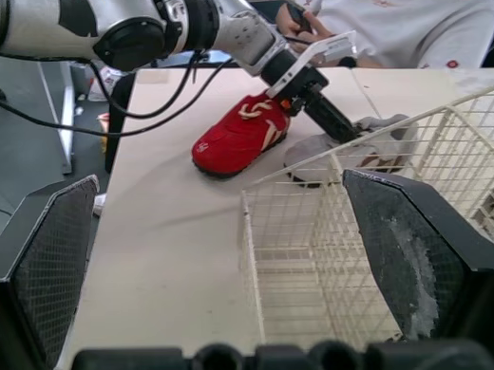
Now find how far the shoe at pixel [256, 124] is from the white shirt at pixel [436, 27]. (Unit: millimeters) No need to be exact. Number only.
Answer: 645
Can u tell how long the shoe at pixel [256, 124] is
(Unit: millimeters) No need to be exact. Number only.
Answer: 130
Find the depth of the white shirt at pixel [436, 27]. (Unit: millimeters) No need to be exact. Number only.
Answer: 824
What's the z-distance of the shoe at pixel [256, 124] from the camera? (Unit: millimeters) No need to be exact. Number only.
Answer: 462
